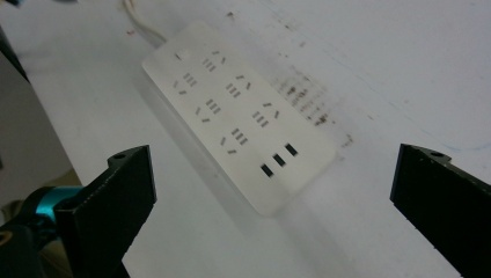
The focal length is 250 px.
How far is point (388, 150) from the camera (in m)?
0.233
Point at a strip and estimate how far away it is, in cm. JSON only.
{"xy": [237, 114], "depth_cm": 23.8}
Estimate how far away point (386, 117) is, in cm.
24.3
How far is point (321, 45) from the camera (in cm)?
28.2
